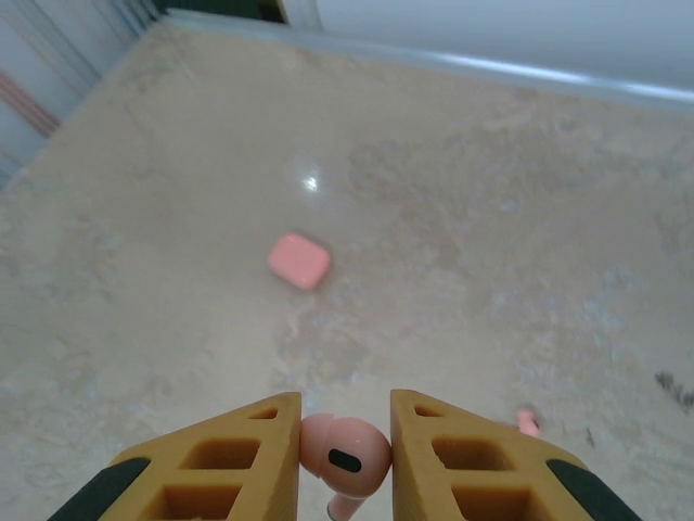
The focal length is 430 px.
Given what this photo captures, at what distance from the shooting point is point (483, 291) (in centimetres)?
37.6

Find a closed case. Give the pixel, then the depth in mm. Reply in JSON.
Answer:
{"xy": [298, 261], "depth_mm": 409}

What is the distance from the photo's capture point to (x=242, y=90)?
0.570 metres

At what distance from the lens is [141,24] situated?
729 mm

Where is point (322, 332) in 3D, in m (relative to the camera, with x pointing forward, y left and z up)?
(0.392, 0.020, -0.068)

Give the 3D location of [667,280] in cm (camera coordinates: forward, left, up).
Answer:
(34.6, -26.4, -1.9)

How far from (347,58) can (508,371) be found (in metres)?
0.429

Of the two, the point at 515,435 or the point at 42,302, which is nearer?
the point at 515,435

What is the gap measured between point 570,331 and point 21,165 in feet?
2.557

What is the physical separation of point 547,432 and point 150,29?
781mm

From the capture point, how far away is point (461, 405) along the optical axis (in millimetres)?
339

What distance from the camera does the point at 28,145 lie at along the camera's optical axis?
2.153 feet

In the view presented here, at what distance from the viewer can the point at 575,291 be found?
35.9 centimetres

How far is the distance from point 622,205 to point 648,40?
22.6 cm

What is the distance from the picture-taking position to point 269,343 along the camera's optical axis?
39.8cm

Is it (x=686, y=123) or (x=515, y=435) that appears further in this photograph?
(x=686, y=123)

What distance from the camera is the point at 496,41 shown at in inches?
21.91

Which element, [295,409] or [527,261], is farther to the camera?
[527,261]
